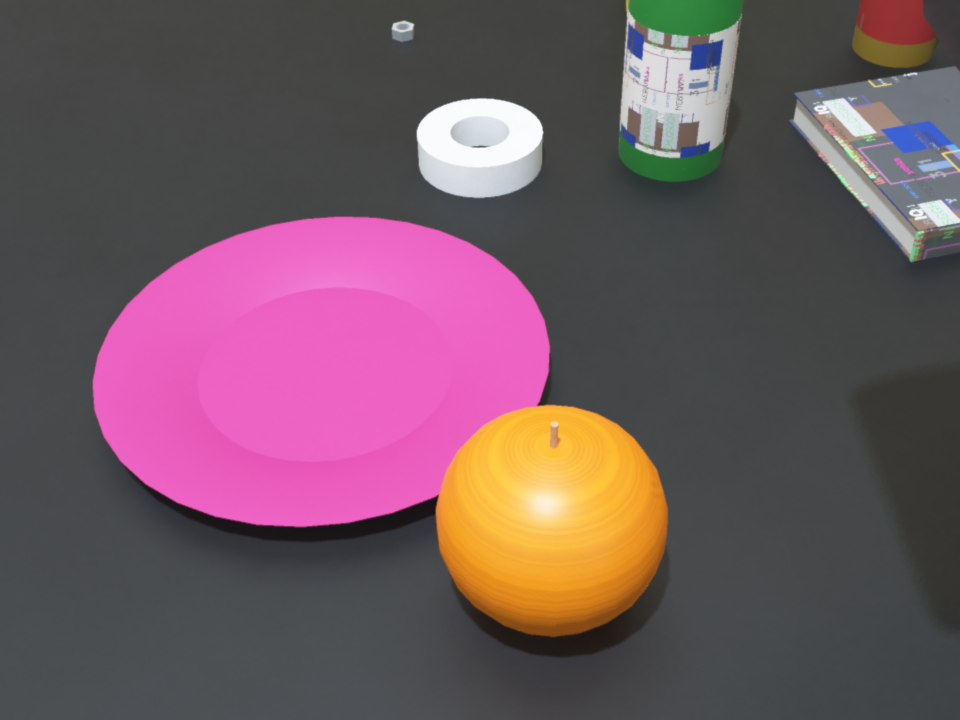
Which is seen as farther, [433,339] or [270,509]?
[433,339]

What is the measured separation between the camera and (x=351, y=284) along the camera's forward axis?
22.87 inches

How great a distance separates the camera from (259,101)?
0.71 meters

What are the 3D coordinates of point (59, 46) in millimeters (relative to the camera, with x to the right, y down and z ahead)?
(-264, -197, 767)

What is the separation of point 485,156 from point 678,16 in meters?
0.12

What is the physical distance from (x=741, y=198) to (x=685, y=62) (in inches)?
3.13

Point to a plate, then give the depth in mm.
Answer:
(316,369), 539 mm

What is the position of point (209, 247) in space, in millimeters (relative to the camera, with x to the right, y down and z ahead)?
(-130, -54, 588)

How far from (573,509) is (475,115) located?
0.33 m

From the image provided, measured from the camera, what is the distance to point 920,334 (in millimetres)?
555

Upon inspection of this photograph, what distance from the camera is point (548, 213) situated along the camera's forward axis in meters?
0.63

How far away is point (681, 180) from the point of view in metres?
0.65

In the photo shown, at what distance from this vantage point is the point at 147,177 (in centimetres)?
65.9

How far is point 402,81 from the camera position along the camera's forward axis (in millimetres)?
728

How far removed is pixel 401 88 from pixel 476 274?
0.648ft

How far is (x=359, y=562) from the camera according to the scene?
0.47 m

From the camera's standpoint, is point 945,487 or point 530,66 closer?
point 945,487

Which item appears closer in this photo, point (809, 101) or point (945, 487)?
point (945, 487)
